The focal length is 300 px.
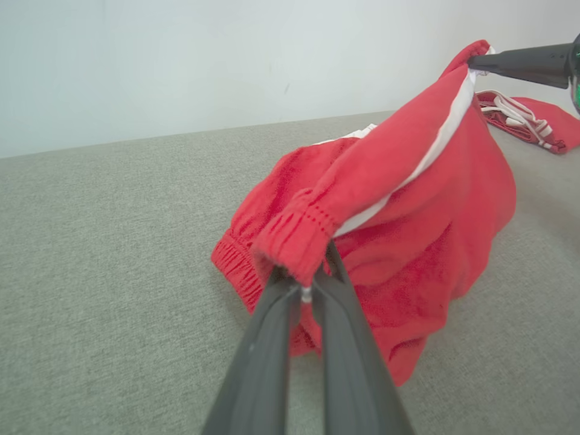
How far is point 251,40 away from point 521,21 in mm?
698

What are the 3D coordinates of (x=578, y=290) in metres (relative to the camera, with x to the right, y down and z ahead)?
(0.239, 0.061, 0.220)

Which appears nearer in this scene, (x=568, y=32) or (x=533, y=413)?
(x=533, y=413)

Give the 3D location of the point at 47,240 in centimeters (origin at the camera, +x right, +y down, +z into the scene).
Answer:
(-17.9, 1.7, 21.8)

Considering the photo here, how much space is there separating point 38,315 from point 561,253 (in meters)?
0.41

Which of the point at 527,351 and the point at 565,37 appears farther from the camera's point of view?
the point at 565,37

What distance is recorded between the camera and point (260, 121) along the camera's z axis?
1.963ft

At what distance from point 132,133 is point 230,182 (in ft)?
1.12

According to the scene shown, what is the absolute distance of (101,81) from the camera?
461mm

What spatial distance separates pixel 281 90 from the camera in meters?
0.58

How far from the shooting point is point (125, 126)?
51.0 centimetres

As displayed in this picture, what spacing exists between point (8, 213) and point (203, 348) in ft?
0.70

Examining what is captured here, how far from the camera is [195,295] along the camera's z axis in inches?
7.41

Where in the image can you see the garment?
[400, 199]

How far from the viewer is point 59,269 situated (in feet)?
0.65

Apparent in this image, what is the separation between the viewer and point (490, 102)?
1.564 feet

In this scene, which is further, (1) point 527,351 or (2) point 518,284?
(2) point 518,284

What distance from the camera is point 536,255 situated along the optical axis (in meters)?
0.24
